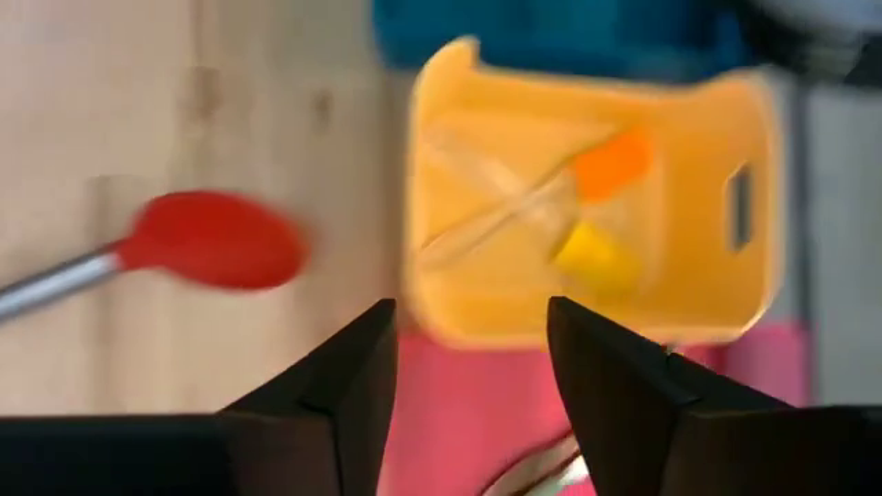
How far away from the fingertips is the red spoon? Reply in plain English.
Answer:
17.5 cm in a straight line.
